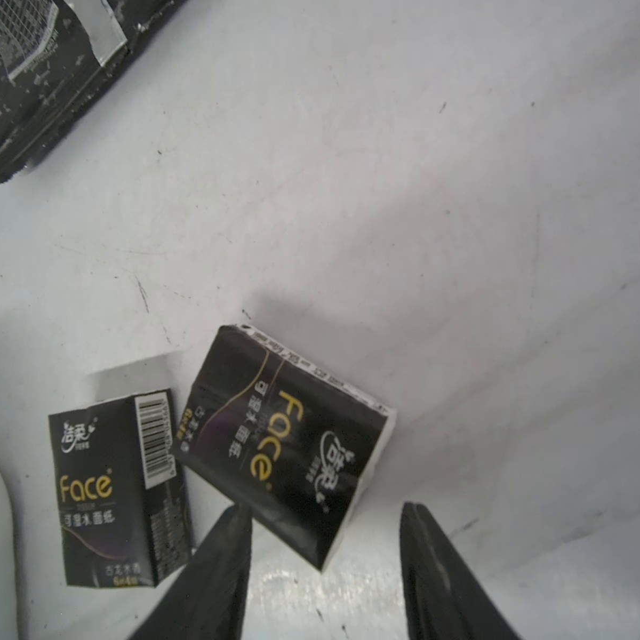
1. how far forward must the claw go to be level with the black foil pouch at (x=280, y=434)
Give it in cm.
1.9 cm
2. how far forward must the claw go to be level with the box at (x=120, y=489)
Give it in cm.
2.5 cm
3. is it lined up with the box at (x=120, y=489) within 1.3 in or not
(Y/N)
N
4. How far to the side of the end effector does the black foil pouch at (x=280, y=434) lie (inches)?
0.6 in to the left
